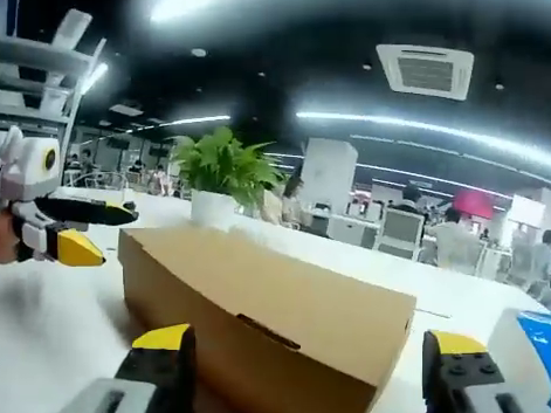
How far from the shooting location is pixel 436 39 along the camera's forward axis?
4.872 ft

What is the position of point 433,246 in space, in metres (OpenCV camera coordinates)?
(1.845, 0.448, 2.437)

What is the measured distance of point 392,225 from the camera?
236.7 cm

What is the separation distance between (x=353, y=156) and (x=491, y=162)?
2955 mm

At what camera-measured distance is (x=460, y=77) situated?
1725 mm

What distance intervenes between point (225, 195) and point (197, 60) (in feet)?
10.238

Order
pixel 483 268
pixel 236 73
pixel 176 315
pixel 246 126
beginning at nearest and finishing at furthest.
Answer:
pixel 176 315 < pixel 483 268 < pixel 236 73 < pixel 246 126

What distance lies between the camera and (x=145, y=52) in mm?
2637

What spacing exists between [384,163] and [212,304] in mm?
5058

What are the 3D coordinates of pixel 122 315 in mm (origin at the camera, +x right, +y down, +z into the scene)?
(-182, 120, 225)

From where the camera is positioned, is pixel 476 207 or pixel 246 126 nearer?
pixel 476 207

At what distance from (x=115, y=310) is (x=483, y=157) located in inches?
209.30

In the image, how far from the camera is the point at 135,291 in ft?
0.745

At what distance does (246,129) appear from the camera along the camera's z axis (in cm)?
493.4

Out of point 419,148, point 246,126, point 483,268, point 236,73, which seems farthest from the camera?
point 246,126

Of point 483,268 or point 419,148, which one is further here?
point 419,148

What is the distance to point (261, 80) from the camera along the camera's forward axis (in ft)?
10.754

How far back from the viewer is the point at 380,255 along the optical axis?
3.140 ft

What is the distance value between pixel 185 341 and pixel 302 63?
10.431 ft

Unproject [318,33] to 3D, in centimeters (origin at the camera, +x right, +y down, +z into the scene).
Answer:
(38.2, -178.2, 203.5)

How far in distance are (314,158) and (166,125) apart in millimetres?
3426

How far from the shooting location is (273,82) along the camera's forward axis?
328.4 centimetres

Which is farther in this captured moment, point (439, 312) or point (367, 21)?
point (367, 21)
